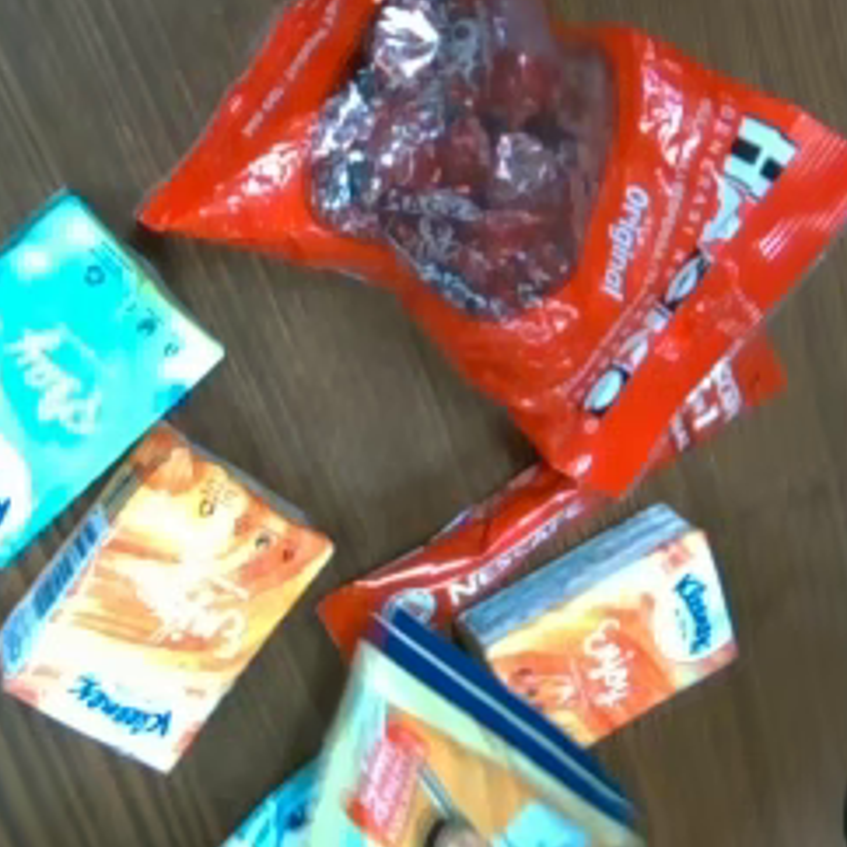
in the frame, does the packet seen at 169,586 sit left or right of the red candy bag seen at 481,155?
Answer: Left
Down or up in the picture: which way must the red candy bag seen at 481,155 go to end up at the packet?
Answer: Down
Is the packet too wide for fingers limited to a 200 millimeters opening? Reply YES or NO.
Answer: NO
